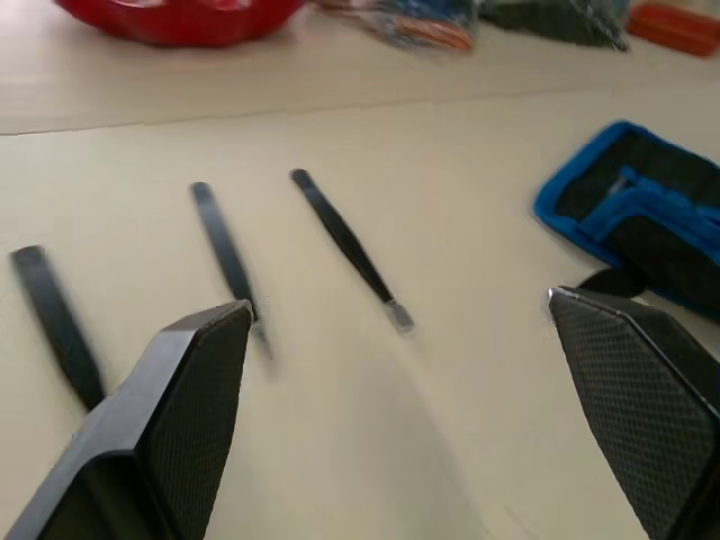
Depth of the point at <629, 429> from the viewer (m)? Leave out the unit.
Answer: 0.072
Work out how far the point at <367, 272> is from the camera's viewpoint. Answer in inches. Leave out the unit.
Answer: 7.2
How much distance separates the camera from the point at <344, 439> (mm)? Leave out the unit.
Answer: 135
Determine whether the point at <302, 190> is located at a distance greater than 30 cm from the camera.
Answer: No
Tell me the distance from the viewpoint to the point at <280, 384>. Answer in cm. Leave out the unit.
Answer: 14.4
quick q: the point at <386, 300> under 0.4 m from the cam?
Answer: Yes
